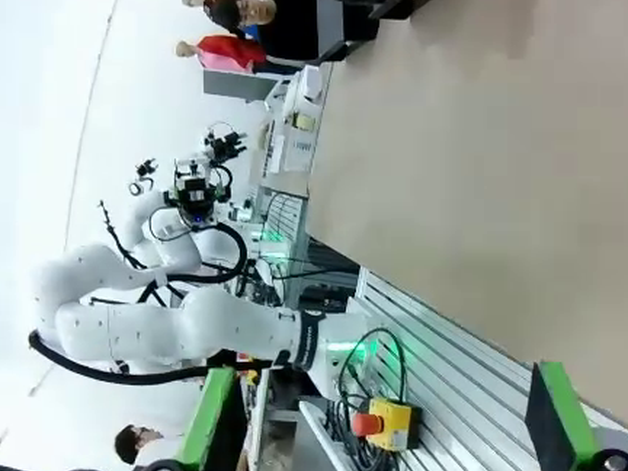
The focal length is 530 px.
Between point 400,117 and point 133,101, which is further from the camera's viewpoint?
point 133,101

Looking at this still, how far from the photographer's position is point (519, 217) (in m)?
0.409

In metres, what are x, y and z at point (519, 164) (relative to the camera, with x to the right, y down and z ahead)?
(0.174, -0.060, 0.421)

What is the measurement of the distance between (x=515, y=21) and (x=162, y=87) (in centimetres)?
536.4

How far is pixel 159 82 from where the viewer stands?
5.309m

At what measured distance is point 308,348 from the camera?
106.5 centimetres

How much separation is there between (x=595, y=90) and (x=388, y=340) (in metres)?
0.718

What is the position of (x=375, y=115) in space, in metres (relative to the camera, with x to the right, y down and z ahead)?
(0.100, -0.197, 0.846)

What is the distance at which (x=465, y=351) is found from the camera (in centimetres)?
70.8

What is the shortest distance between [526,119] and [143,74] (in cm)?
548.1

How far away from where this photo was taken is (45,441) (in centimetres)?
398.7

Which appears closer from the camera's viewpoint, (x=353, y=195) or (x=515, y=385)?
(x=515, y=385)

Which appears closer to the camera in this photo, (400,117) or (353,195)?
(400,117)

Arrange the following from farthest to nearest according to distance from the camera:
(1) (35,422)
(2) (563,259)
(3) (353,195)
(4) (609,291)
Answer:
(1) (35,422), (3) (353,195), (2) (563,259), (4) (609,291)

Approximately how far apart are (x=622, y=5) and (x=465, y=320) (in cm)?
30.4

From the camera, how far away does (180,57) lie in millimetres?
5352

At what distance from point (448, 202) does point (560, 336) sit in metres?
0.238

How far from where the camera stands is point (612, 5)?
0.317 meters

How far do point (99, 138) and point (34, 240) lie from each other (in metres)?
1.258

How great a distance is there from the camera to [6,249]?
16.036ft

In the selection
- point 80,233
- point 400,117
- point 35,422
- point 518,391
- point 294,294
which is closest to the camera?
point 518,391

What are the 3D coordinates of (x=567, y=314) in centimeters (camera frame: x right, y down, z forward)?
(17.4, 5.6, 33.2)

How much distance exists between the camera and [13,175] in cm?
489.7
